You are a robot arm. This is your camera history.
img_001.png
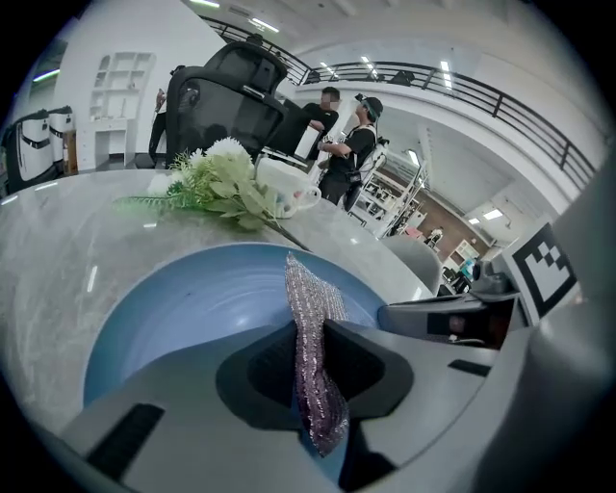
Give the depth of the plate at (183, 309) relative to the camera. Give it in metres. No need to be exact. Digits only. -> 0.08
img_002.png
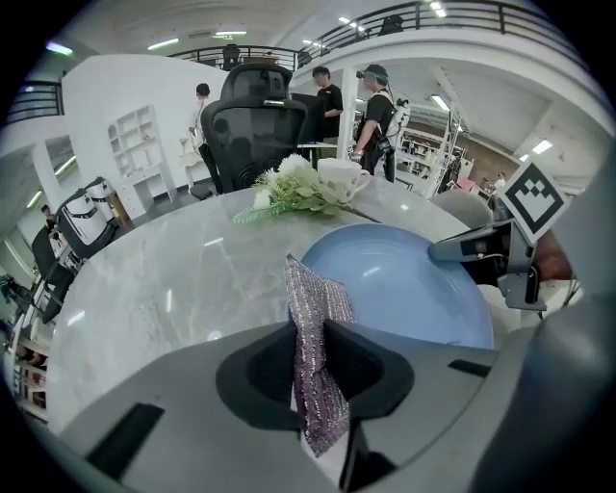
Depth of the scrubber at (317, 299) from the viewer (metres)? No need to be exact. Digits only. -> 0.10
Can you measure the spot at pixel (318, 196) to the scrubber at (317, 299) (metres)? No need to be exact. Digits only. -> 0.22
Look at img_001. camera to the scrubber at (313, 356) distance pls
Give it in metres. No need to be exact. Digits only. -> 0.09
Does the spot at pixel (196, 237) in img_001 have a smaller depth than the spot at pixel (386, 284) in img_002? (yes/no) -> Yes.
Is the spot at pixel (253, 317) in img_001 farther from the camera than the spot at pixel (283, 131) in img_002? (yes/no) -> No.
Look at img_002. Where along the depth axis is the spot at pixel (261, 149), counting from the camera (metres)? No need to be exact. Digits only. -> 0.58
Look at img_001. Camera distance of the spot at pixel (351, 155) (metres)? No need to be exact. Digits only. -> 1.12
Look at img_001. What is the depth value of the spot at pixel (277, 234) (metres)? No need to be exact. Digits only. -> 0.22
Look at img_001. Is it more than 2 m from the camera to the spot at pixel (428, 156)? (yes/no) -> Yes.
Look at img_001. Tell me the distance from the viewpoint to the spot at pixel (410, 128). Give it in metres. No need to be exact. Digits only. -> 2.11
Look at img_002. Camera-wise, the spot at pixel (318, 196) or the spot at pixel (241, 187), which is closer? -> spot at pixel (318, 196)
